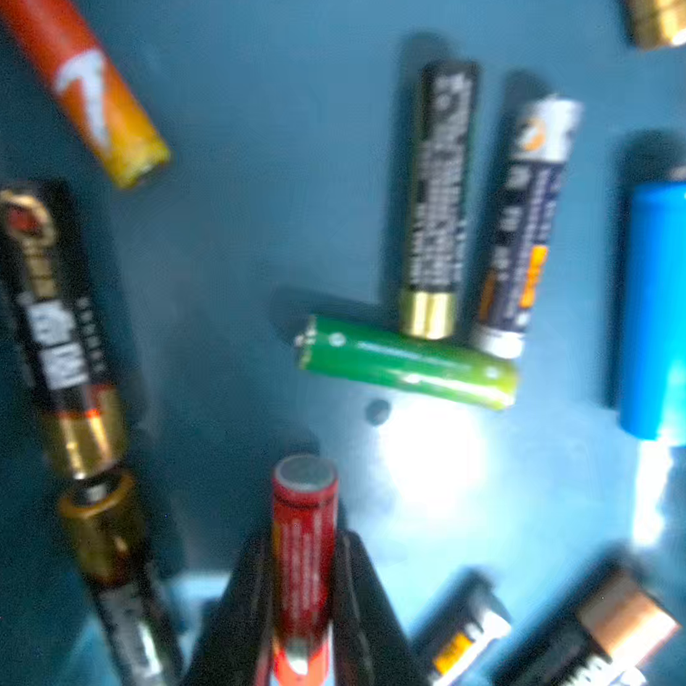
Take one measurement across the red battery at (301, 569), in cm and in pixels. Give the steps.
Physical size ≈ 1.1 cm
Edges: (276, 569), (330, 570)
Size in the image = √((330 − 276)² + (570 − 569)²) = 54 px
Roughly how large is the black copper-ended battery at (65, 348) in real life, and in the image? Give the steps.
Physical size ≈ 5.1 cm
Edges: (15, 182), (102, 471)
Size in the image = √((102 − 15)² + (471 − 182)²) = 302 px
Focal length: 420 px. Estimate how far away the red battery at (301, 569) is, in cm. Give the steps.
Depth = focal length × physical size / size in the image = 420 × 1.1 / 54 = 8.6 cm
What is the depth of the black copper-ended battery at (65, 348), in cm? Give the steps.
Depth = focal length × physical size / size in the image = 420 × 5.1 / 302 = 7.1 cm
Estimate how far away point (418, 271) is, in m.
0.076
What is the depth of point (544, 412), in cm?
9.5
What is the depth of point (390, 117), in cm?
7.6
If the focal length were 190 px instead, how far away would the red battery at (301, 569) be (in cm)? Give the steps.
Depth = focal length × physical size / size in the image = 190 × 1.1 / 54 = 3.9 cm
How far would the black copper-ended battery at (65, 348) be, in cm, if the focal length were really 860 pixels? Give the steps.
Depth = focal length × physical size / size in the image = 860 × 5.1 / 302 = 14.5 cm
